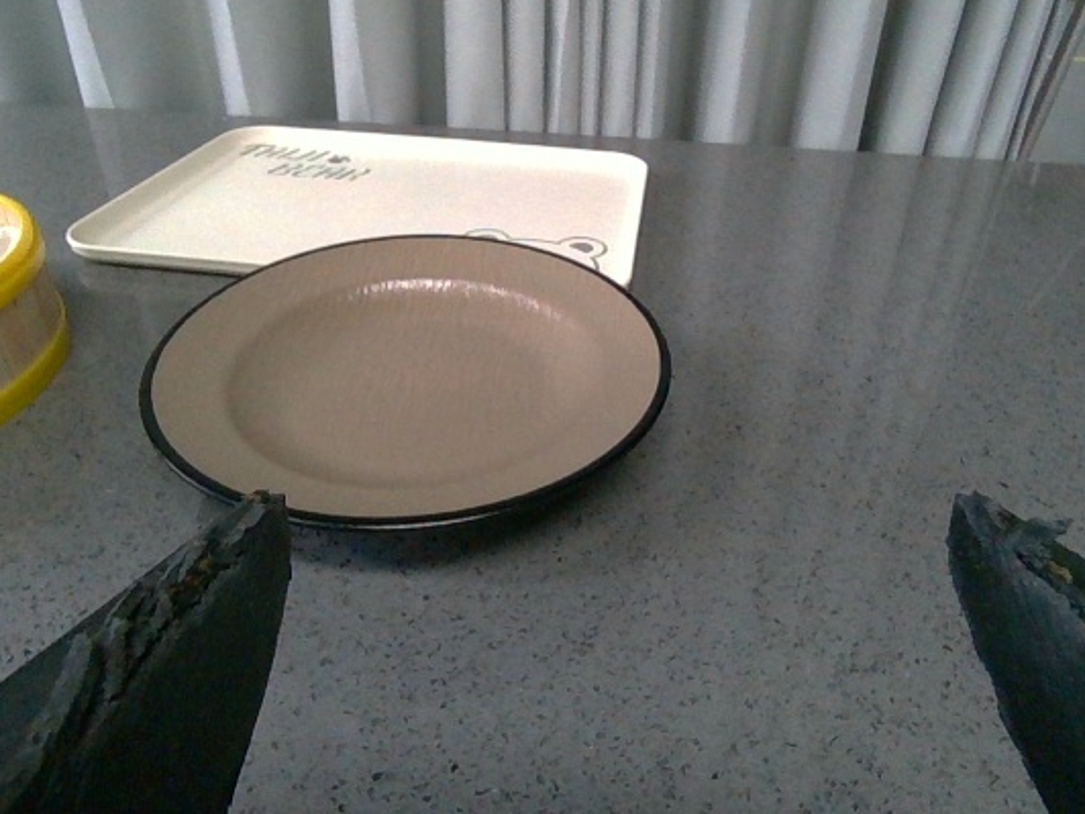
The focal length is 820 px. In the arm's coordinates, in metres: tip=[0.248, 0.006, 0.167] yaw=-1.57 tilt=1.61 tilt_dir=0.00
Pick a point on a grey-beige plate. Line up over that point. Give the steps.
Grey-beige plate: at (398, 380)
Where the gripper would land: below the picture
Error right in the picture ≈ -0.075 m
Error up in the picture ≈ 0.248 m
Picture right, in the arm's axes = (cos(yaw), sin(yaw)) = (cos(-1.57), sin(-1.57)) = (0.001, -1.000)
Picture up, in the arm's axes = (-sin(yaw), cos(yaw)) = (1.000, 0.001)
Move = error right × picture right + error up × picture up = -0.075 × (0.001, -1.000) + 0.248 × (1.000, 0.001) = (0.248, 0.075) m
Target = tip + move = (0.248, 0.006) + (0.248, 0.075) = (0.496, 0.081) m
Distance to move = √(0.248² + 0.075²) = 0.259 m
Lined up already (within 0.02 m)? 0.259 ≥ 0.02, so no
